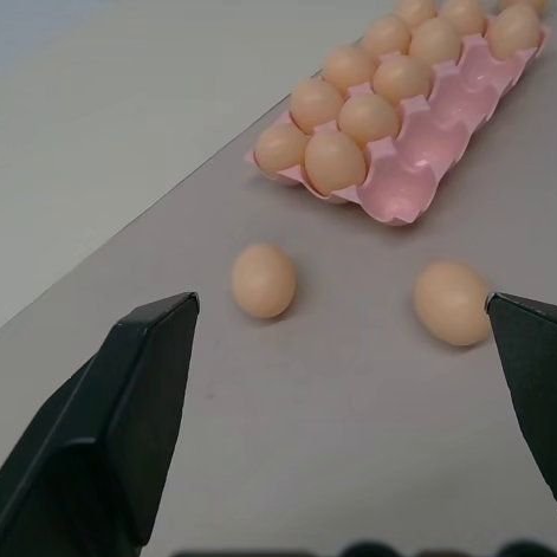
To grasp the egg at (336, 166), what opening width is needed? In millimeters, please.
Approx. 39mm
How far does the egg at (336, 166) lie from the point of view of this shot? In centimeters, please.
Approx. 30.3cm
